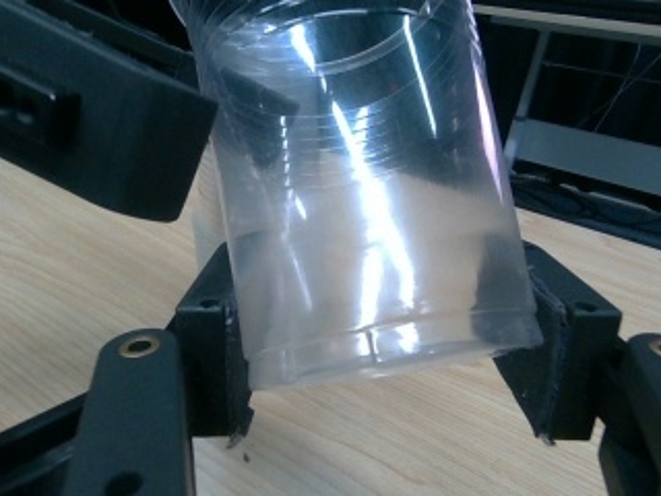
> Depth to the surface at [228, 459], please. Roughly is fine. Use a full sentence.
Looking through the camera, the surface at [228, 459] is about 22 cm away.
> The surface at [63, 100] closer than 9.3 cm to the lens?
Yes
> The surface at [50, 147] — depth? Roughly is fine. Use a full sentence.
The picture puts the surface at [50, 147] at a depth of 7 cm.
> Range to the surface at [436, 197]? Roughly is fine. Use a full sentence.
From the lens, the surface at [436, 197] is about 7 cm away.
> what is distance of the surface at [496, 298] to the camera
Roughly is fine. Use a full sentence.
The surface at [496, 298] sits 7 cm from the camera.
> If I'm looking through this camera, how far away is the surface at [263, 201]? Roughly is fine. Use a full sentence.
The distance from the camera to the surface at [263, 201] is 7 cm.
> does the surface at [211, 395] sit further than 10 cm away from the lens
No
